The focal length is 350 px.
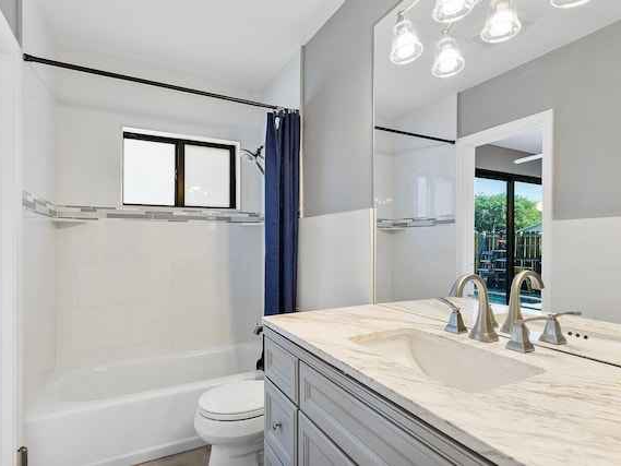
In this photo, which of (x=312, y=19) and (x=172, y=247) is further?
(x=172, y=247)

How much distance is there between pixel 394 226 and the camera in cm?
161

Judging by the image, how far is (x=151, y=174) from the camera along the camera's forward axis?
8.95 ft

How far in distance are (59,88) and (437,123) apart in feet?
7.87

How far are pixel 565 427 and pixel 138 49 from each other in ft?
9.30

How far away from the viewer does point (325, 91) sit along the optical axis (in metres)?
2.09

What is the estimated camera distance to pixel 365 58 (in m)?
1.77

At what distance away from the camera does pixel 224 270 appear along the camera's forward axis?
282 cm

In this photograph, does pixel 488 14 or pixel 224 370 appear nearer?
pixel 488 14

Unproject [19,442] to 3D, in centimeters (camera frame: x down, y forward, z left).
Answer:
(95, 152, 132)

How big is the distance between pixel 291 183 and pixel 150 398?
1490mm

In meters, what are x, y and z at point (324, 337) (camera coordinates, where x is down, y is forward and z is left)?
(0.33, 1.10, -0.04)

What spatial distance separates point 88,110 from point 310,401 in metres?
2.43

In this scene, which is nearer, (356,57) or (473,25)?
(473,25)

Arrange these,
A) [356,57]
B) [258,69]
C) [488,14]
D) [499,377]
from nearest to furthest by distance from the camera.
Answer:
[499,377], [488,14], [356,57], [258,69]

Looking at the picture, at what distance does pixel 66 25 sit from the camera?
205cm

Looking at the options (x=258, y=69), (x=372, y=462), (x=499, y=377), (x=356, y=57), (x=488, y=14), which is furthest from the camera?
(x=258, y=69)

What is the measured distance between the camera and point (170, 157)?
278cm

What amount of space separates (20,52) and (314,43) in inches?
60.7

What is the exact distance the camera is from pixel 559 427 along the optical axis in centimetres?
58

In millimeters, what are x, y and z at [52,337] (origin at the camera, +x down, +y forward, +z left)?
(682, 2200, 1678)

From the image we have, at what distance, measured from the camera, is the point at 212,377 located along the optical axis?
2673 mm

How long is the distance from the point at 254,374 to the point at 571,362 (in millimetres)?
1663
